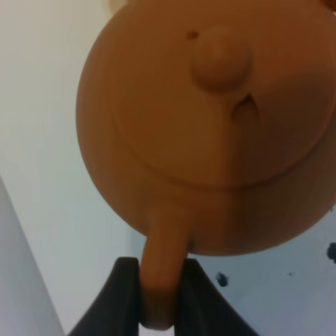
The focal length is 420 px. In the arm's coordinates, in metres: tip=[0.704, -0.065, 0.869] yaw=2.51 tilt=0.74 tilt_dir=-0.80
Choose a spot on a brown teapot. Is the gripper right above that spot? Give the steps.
Brown teapot: at (215, 126)
Where the gripper would land: (306, 184)
Offset right in the picture ≈ 0.016 m (measured in the arm's xy plane; from this camera angle, the point appears left of the landing spot)
Offset up in the picture ≈ 0.045 m
Picture right, in the arm's axes = (cos(yaw), sin(yaw)) = (cos(2.51), sin(2.51)) = (-0.807, 0.590)
Picture up, in the arm's axes = (-sin(yaw), cos(yaw)) = (-0.590, -0.807)
Move = offset right × picture right + offset up × picture up = 0.016 × (-0.807, 0.590) + 0.045 × (-0.590, -0.807) = (-0.039, -0.027) m
Goal = tip + move = (0.704, -0.065) + (-0.039, -0.027) = (0.665, -0.092) m
Distance to move = √((-0.039)² + (-0.027)²) = 0.047 m
Lined up (within 0.02 m)? 0.047 ≥ 0.02, so no
